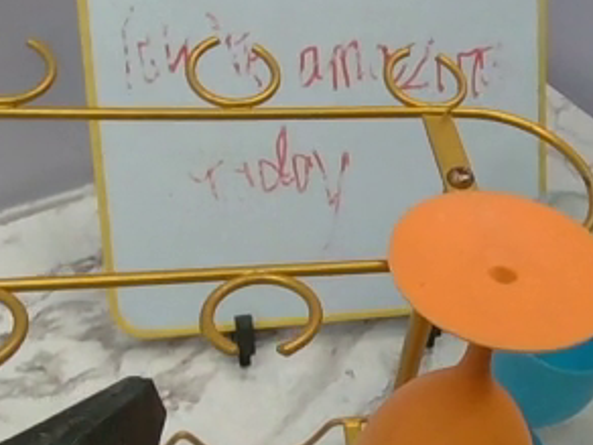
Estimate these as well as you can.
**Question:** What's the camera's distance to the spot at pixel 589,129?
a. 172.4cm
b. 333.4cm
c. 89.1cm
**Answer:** c. 89.1cm

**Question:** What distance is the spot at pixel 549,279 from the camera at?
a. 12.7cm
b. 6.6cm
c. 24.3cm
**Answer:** c. 24.3cm

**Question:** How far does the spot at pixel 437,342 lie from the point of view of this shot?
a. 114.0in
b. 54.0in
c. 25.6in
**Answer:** c. 25.6in

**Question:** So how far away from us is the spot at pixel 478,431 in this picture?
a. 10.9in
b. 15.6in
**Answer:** a. 10.9in

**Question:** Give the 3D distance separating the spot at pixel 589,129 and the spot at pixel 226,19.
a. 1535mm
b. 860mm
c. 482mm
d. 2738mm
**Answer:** c. 482mm

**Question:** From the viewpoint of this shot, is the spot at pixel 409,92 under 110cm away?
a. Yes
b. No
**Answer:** a. Yes

